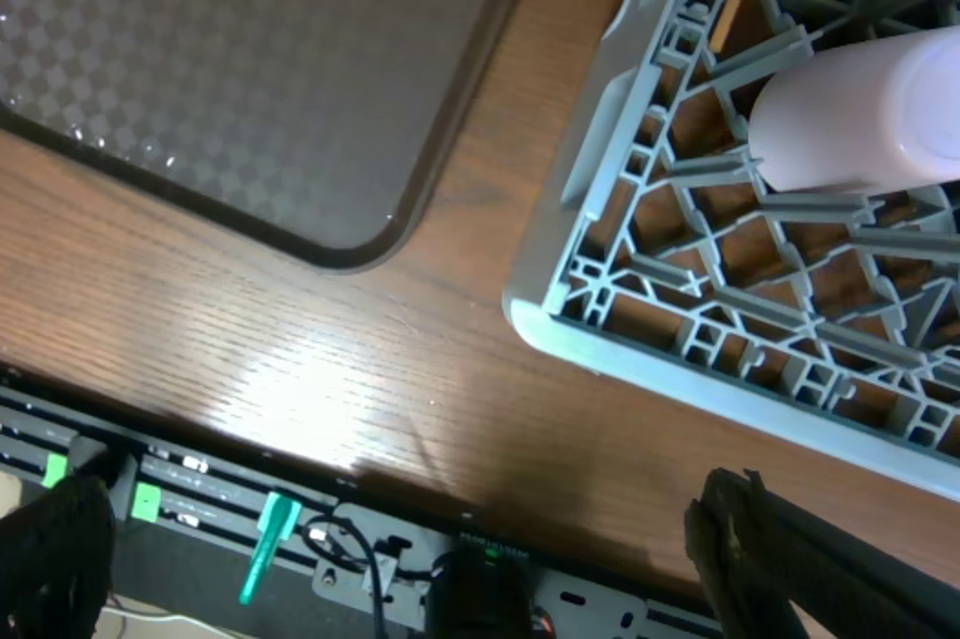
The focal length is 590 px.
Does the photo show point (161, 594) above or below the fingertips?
Below

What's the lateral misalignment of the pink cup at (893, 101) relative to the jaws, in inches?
Right by 7.6in

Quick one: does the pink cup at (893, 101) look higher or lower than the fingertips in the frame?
Higher

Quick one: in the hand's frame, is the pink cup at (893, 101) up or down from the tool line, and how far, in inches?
Up by 2.0in

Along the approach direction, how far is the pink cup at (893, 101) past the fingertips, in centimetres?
16.8cm

